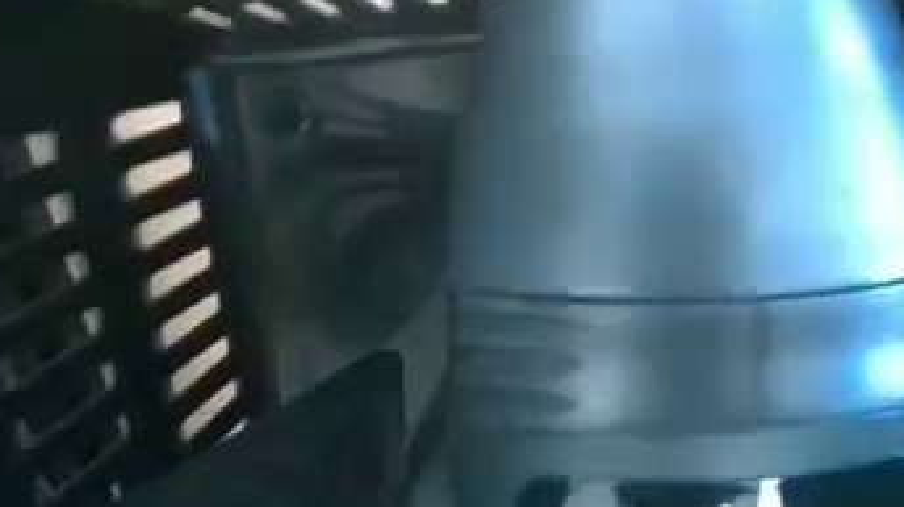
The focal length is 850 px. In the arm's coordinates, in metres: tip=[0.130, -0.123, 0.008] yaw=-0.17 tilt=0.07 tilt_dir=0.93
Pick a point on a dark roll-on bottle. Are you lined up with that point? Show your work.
Dark roll-on bottle: pixel (708, 379)
Where the gripper would land: (630, 390)
Error right in the image ≈ 0.001 m
Error up in the image ≈ 0.020 m
Image right, in the arm's axes = (cos(yaw), sin(yaw)) = (cos(-0.17), sin(-0.17)) = (0.986, -0.169)
Image up, in the arm's axes = (-sin(yaw), cos(yaw)) = (0.169, 0.986)
Move = error right × image right + error up × image up = 0.001 × (0.986, -0.169) + 0.020 × (0.169, 0.986) = (0.004, 0.020) m
Target = tip + move = (0.130, -0.123) + (0.004, 0.020) = (0.134, -0.103) m
Length of the move = √(0.004² + 0.020²) = 0.02040 m
Lined up (within 0.02 m)? 0.02040 ≥ 0.02, so no
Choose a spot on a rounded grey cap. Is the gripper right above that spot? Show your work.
Rounded grey cap: pixel (700, 156)
Where the gripper would land: (630, 390)
Error right in the image ≈ 0.001 m
Error up in the image ≈ 0.037 m
Image right, in the arm's axes = (cos(yaw), sin(yaw)) = (cos(-0.17), sin(-0.17)) = (0.986, -0.169)
Image up, in the arm's axes = (-sin(yaw), cos(yaw)) = (0.169, 0.986)
Move = error right × image right + error up × image up = 0.001 × (0.986, -0.169) + 0.037 × (0.169, 0.986) = (0.007, 0.036) m
Target = tip + move = (0.130, -0.123) + (0.007, 0.036) = (0.137, -0.087) m
Length of the move = √(0.007² + 0.036²) = 0.037 m
Lined up (within 0.02 m)? 0.037 ≥ 0.02, so no
